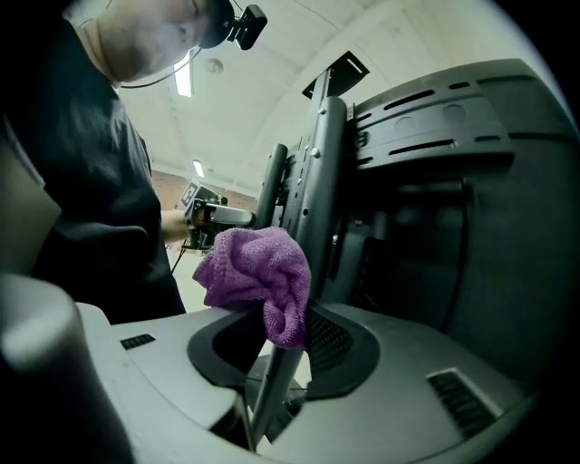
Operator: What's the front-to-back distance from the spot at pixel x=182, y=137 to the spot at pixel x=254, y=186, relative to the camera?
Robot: 9.0 ft
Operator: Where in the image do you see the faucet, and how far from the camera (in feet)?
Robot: Not in frame
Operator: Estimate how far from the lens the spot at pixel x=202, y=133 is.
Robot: 7.9 ft
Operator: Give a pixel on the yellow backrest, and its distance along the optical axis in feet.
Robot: No yellow backrest in this image
